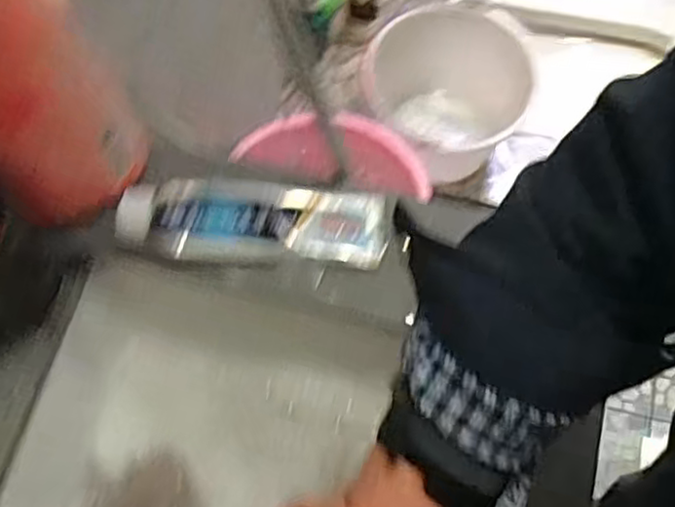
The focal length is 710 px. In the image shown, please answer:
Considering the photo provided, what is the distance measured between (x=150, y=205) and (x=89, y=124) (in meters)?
0.071

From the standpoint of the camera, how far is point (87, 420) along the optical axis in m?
0.561

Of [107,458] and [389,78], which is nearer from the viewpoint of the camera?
[107,458]

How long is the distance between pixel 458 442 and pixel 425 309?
62 millimetres

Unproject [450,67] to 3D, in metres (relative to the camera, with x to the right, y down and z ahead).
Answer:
(0.205, -0.337, 1.293)

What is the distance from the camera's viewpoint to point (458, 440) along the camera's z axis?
1.053 ft

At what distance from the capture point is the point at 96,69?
0.437 meters

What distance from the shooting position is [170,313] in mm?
557

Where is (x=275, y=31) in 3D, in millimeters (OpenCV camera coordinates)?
(-109, -387, 1237)

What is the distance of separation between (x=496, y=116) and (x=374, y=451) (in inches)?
43.60

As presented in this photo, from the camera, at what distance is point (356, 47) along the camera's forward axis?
138.8 cm

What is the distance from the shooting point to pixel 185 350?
0.564 meters

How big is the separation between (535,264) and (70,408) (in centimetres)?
40.8

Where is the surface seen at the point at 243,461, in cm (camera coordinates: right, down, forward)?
(-7.5, 16.5, 56.1)

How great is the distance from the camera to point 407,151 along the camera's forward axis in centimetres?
113.0

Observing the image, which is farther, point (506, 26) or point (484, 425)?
point (506, 26)

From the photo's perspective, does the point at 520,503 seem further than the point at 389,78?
No

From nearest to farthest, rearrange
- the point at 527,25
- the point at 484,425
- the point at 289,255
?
the point at 484,425
the point at 289,255
the point at 527,25

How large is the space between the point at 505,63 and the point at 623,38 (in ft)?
1.239

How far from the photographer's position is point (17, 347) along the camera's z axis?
47.4 cm

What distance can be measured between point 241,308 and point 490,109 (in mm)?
928

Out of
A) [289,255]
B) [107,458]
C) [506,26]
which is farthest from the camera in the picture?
[506,26]

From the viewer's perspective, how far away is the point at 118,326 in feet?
1.824
